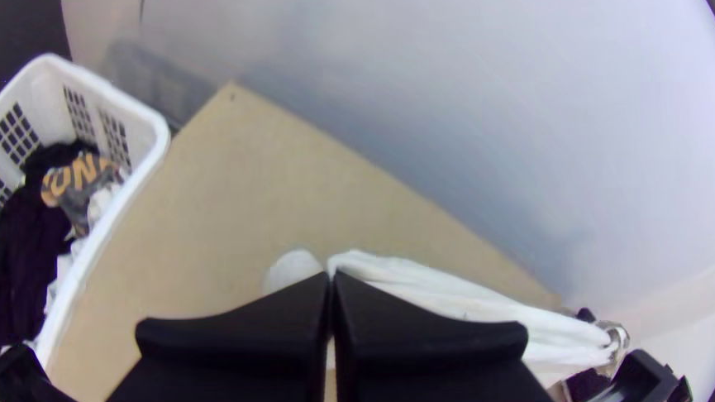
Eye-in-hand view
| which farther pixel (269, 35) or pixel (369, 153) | pixel (369, 153) |
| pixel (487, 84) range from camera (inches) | 15.9 |
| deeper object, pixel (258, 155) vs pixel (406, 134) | pixel (406, 134) |
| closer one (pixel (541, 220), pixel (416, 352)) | pixel (416, 352) |
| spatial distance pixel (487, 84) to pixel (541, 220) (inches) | 14.2 |
